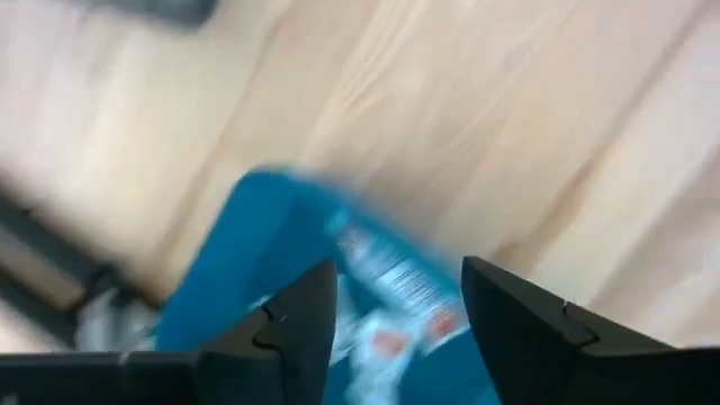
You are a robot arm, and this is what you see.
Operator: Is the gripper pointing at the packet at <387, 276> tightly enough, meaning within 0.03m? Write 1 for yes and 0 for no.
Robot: 0
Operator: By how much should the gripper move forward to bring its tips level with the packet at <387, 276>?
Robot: 0.090m
